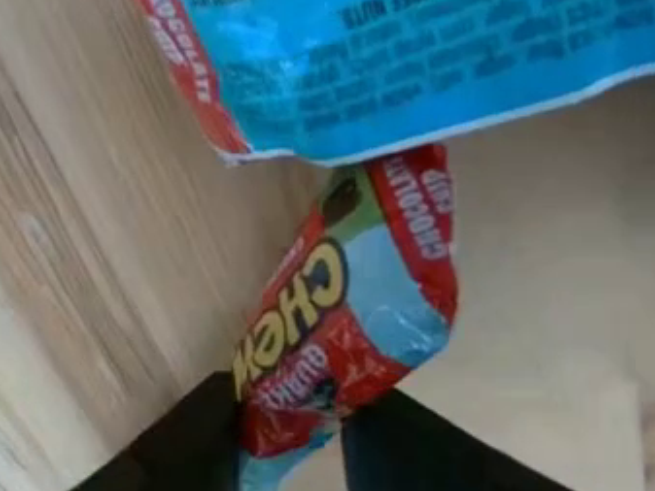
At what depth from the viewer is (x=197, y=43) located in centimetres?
7.4

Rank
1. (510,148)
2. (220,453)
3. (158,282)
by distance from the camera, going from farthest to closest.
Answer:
(158,282), (510,148), (220,453)

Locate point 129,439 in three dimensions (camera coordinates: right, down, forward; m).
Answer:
(-0.051, 0.050, 0.152)

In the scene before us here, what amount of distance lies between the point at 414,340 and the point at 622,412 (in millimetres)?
71

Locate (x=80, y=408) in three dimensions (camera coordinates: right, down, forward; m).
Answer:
(-0.062, 0.041, 0.148)

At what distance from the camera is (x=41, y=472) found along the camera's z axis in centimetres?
16.5

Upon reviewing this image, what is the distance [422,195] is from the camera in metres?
0.082

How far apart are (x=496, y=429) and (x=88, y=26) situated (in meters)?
0.111

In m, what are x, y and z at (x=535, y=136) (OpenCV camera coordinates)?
(0.031, -0.016, 0.102)

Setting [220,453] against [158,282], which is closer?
[220,453]

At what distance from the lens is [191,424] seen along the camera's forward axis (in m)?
0.079

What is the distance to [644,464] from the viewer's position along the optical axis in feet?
0.451

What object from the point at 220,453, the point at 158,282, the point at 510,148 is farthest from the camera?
the point at 158,282

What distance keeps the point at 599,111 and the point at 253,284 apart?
0.064m

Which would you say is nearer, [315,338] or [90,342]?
[315,338]

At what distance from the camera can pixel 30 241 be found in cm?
12.3

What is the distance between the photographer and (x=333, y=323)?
0.280 feet

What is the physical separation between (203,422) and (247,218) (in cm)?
4.5

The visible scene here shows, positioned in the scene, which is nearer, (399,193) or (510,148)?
(399,193)

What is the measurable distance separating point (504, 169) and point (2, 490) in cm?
16.6

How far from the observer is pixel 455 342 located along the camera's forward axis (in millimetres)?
126

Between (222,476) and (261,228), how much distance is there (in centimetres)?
5.0

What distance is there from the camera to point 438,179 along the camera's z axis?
83mm
